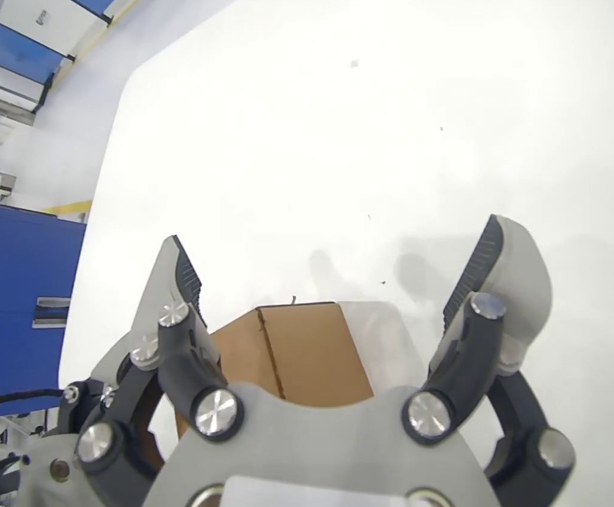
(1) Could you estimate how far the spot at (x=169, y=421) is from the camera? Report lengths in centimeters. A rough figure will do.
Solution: ~29 centimeters
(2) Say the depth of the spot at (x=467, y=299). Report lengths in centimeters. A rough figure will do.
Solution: ~8 centimeters
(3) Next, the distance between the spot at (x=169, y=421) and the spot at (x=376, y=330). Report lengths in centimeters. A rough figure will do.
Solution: ~23 centimeters
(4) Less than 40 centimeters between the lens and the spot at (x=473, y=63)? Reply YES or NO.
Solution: YES
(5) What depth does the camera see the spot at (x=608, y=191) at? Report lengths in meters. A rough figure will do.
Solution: ~0.13 meters
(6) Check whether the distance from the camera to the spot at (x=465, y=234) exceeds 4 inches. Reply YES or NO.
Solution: YES
